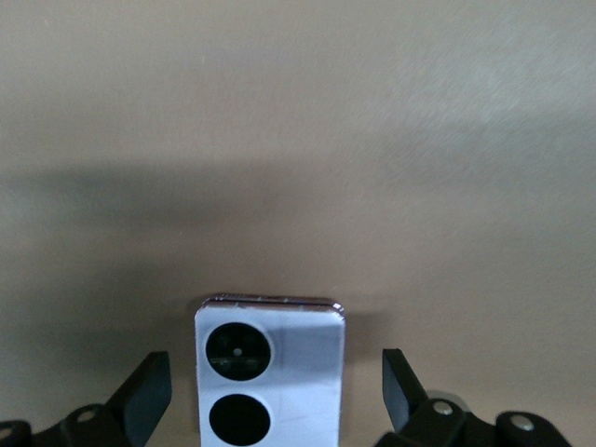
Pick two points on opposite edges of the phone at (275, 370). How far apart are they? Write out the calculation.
Actual size ≈ 7.0 cm
Opposite edges: (196, 370), (342, 370)
Size in pixels = 342 - 196 = 146 px
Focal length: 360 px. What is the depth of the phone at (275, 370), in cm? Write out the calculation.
Distance from the camera = focal length × actual size / size in pixels = 360 × 7.0 / 146 = 17.3 cm
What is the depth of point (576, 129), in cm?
16.1
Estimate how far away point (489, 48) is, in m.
0.16
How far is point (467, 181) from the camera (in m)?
0.17
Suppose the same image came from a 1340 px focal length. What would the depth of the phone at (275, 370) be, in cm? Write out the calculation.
Distance from the camera = focal length × actual size / size in pixels = 1340 × 7.0 / 146 = 64.2 cm
